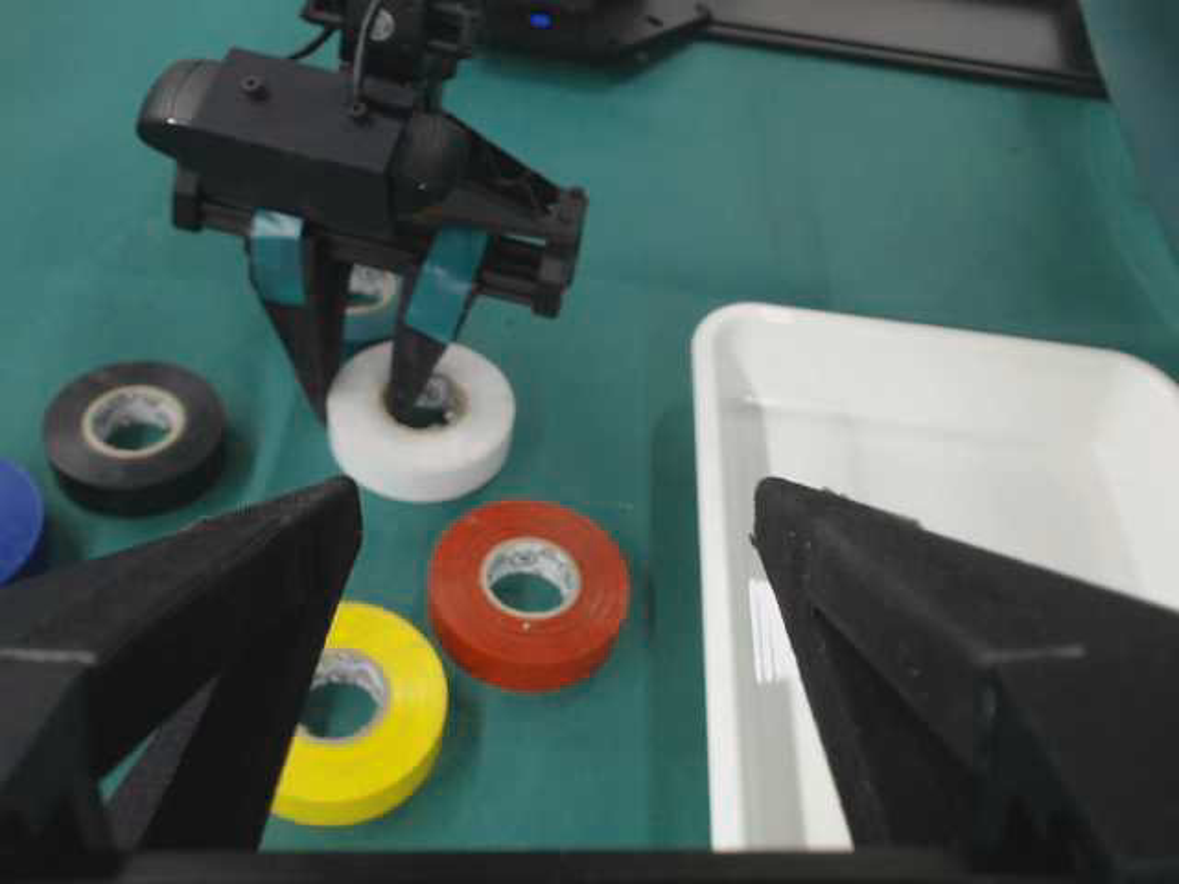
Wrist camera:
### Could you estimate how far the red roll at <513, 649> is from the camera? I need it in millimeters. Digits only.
406

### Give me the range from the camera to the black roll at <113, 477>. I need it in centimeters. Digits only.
43.0

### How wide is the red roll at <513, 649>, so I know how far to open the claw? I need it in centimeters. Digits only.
7.0

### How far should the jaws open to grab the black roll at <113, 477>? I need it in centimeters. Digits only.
6.3

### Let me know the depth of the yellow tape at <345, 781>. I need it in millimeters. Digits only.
365

